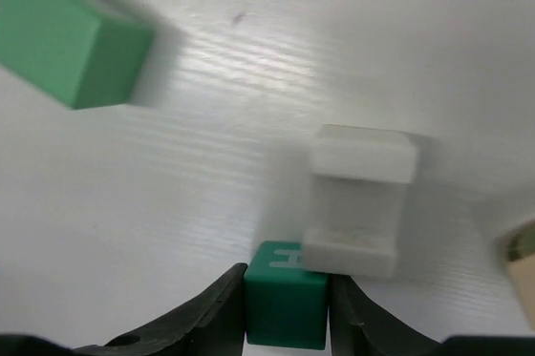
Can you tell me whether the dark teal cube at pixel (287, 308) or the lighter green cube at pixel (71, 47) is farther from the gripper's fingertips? the lighter green cube
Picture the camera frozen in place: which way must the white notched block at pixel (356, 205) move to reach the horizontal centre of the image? left
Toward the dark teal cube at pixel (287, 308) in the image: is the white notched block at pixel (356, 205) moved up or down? down
